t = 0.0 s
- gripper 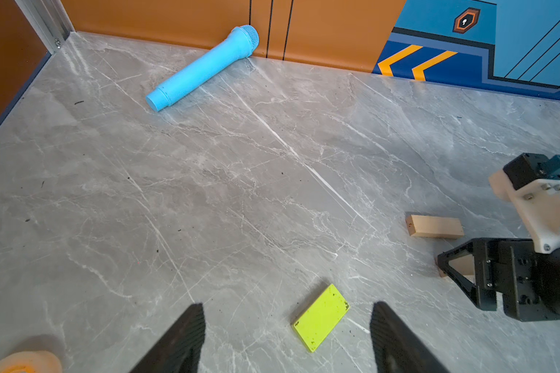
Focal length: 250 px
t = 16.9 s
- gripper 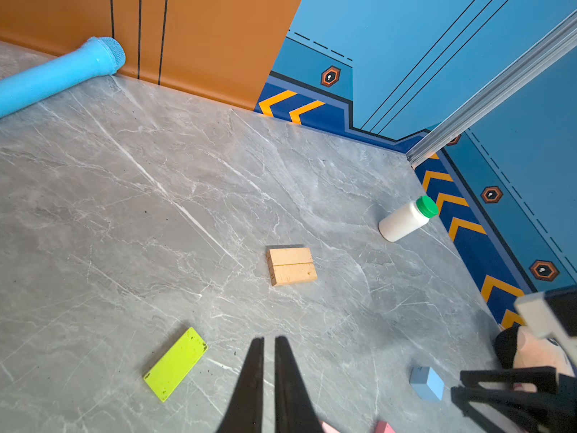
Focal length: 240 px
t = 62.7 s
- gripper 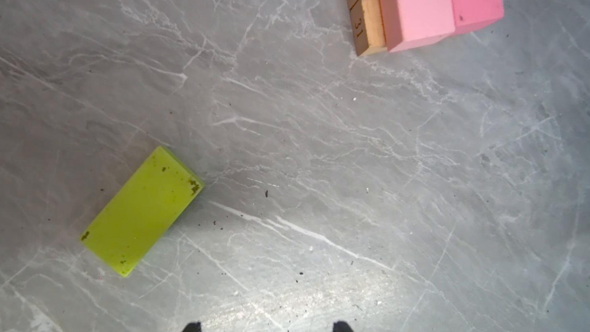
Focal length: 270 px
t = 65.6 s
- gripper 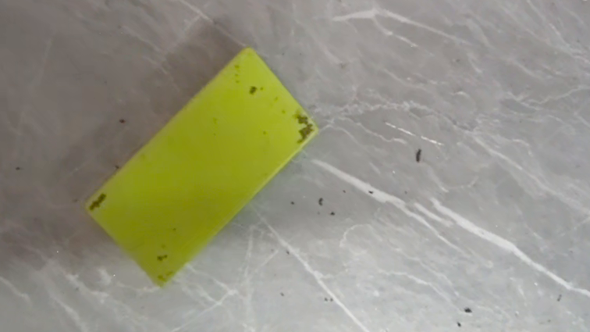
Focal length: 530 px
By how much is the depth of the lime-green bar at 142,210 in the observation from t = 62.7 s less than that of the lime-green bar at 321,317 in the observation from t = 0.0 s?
11.8cm.
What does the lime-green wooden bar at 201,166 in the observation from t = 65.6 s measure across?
3.0cm.
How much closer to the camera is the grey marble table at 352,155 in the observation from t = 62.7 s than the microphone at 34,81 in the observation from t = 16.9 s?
14.6cm.
